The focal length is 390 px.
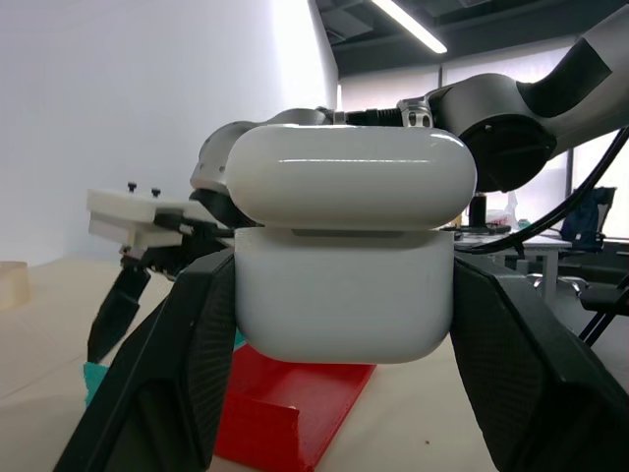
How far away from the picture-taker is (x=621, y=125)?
26.0cm

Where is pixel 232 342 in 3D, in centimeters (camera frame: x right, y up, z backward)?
(-1.8, -2.4, -8.6)

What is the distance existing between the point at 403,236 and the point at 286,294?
0.094 ft

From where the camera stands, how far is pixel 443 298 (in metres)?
0.084

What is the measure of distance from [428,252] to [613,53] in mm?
252

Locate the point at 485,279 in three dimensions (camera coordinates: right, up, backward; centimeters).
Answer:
(3.4, -0.8, -7.6)

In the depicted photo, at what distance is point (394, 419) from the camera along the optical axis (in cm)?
26.0

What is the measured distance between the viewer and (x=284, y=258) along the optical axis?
0.085 metres

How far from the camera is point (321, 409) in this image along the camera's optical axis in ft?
0.876

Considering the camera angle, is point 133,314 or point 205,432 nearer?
point 205,432

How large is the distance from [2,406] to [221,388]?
28.0cm

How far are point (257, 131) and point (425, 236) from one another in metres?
0.043

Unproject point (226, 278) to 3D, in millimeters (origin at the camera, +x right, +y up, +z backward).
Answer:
(-19, -9, -84)

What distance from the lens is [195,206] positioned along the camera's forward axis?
23.5cm

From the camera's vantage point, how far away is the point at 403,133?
3.07 inches

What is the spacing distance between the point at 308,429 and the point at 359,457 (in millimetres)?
39

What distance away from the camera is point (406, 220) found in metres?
0.079

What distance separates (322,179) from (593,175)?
31.7 cm

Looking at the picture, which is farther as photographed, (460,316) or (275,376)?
(275,376)

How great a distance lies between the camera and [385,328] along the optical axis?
0.272 ft
